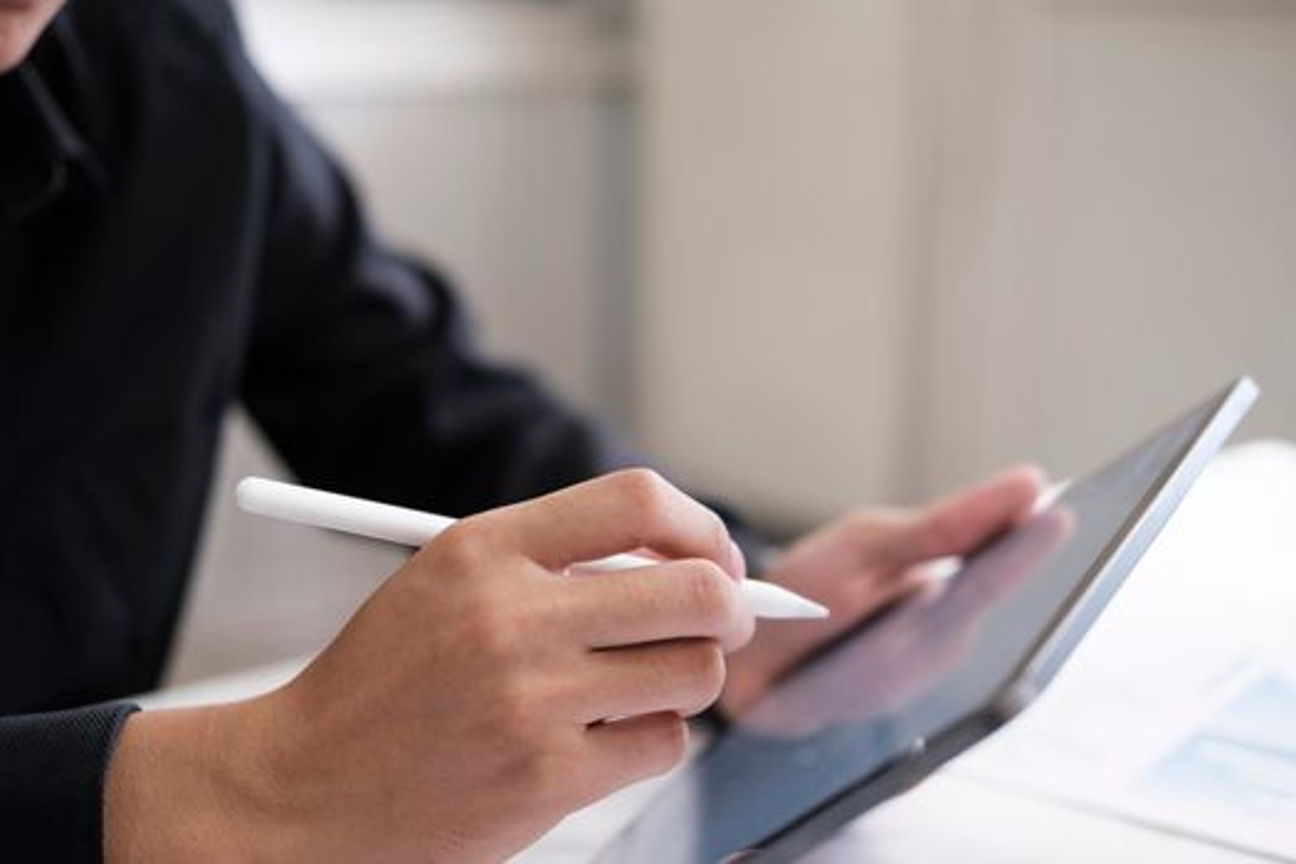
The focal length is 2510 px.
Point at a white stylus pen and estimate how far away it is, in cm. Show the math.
Position in the image: (430, 527)
Endpoints: (238, 492), (825, 610)
Apparent size = sqrt((825 - 238)^2 + (610 - 492)^2) = 599 px
Actual size: about 15.8 cm
Depth = focal length * actual size / apparent size = 2510 * 15.8 / 599 = 66.2 cm
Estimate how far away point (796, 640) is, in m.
0.953
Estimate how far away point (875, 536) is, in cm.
97.4
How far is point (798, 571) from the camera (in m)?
0.987
